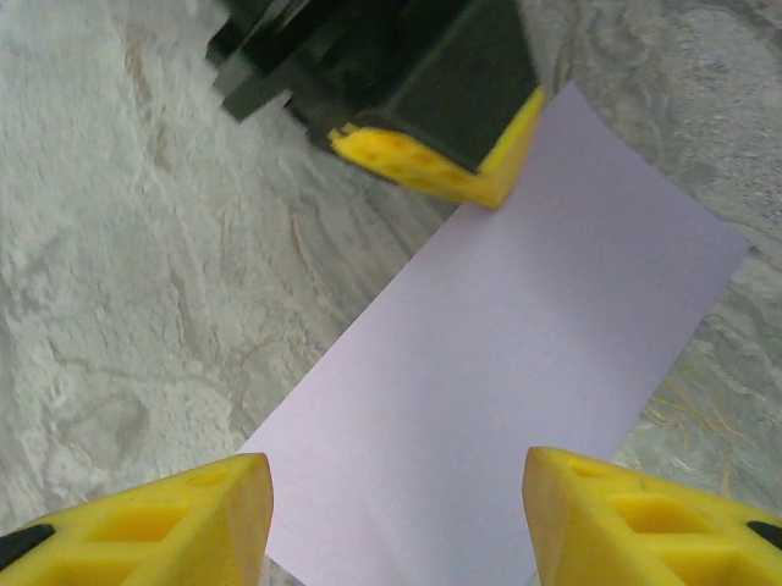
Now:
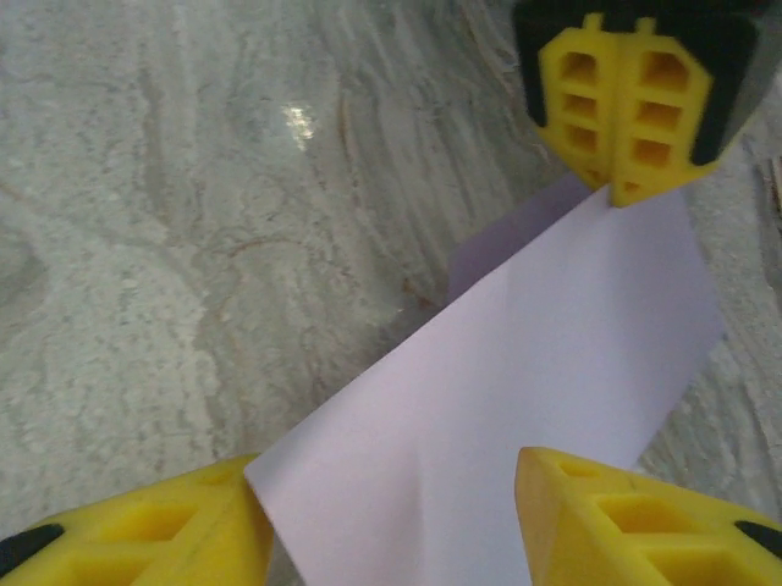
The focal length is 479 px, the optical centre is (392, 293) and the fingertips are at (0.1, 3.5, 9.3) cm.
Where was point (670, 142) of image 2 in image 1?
[449, 168]
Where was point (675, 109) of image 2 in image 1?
[422, 153]
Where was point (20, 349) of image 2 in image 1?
[144, 459]
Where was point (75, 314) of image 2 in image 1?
[165, 431]
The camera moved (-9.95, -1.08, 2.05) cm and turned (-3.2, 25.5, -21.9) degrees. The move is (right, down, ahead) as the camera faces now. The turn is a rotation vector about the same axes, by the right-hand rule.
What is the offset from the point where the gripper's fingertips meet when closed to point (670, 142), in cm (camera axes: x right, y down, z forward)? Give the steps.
Same point in image 1: (449, 168)
Lens distortion: small
Without the rotation = (449, 168) rotated by (3.2, -25.5, 21.9) degrees = (286, 126)
Disparity in x = 286 - 670 = -384 px
Pixels from centre = 286 - 392 = -106 px
Depth = (focal length * move right - pixels from centre * move ahead) / disparity = (479 * (-9.95) - (-106) * 2.05) / (-384) = (-4766.05 - (-217.3)) / (-384) = -4548.75 / (-384) = 11.8 cm
Right of the camera = (x - centre x) * depth / focal length = (670 - 392) * 11.8 / 479 = 6.8 cm
Down from the camera = (y - centre y) * depth / focal length = (142 - 293) * 11.8 / 479 = -3.7 cm
Offset = (right, down, depth) - fingertips = (6.8, -3.7, 11.8) - (0.1, 3.5, 9.3) = (6.7, -7.2, 2.5) cm
Between the fingers? no
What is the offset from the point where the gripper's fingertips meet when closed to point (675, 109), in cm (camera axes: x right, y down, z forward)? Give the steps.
Same point in image 1: (422, 153)
Lens distortion: small
Without the rotation = (422, 153) rotated by (3.2, -25.5, 21.9) degrees = (265, 97)
Disparity in x = 265 - 675 = -410 px
Pixels from centre = 265 - 392 = -127 px
Depth = (focal length * move right - pixels from centre * move ahead) / disparity = (479 * (-9.95) - (-127) * 2.05) / (-410) = (-4766.05 - (-260.35)) / (-410) = -4505.7 / (-410) = 11.0 cm
Right of the camera = (x - centre x) * depth / focal length = (675 - 392) * 11.0 / 479 = 6.5 cm
Down from the camera = (y - centre y) * depth / focal length = (109 - 293) * 11.0 / 479 = -4.2 cm
Offset = (right, down, depth) - fingertips = (6.5, -4.2, 11.0) - (0.1, 3.5, 9.3) = (6.4, -7.7, 1.7) cm
Between the fingers? no
